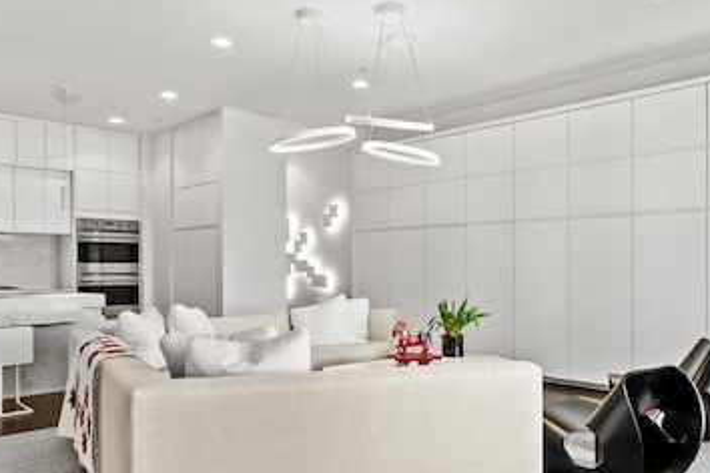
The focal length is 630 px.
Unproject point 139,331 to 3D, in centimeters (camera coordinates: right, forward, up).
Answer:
(-125, 380, -57)

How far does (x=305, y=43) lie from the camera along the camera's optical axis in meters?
4.81

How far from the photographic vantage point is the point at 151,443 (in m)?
2.11

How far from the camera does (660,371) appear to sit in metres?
2.78

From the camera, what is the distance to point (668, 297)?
4803 millimetres

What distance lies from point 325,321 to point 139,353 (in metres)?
1.80

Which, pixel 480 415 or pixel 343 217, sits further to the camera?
pixel 343 217

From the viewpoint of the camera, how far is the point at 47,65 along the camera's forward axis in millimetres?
5505

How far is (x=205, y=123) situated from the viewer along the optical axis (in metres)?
7.08

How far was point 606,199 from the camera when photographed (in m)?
5.27

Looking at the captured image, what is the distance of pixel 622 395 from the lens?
260cm

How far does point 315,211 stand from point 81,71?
114 inches

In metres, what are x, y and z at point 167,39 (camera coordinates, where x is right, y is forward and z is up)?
(-1.33, 4.82, 1.42)

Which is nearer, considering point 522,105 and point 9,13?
point 9,13

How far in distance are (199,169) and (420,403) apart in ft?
17.6

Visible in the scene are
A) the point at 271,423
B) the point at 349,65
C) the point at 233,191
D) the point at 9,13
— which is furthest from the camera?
the point at 233,191

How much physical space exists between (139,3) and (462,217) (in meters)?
3.60

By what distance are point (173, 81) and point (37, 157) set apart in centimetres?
250

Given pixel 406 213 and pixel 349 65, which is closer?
pixel 349 65

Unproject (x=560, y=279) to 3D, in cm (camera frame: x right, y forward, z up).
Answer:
(190, 556, -40)

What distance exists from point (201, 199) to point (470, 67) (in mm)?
3308

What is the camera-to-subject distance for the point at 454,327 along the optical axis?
383 cm

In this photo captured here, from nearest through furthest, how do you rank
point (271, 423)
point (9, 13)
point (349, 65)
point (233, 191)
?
point (271, 423)
point (9, 13)
point (349, 65)
point (233, 191)
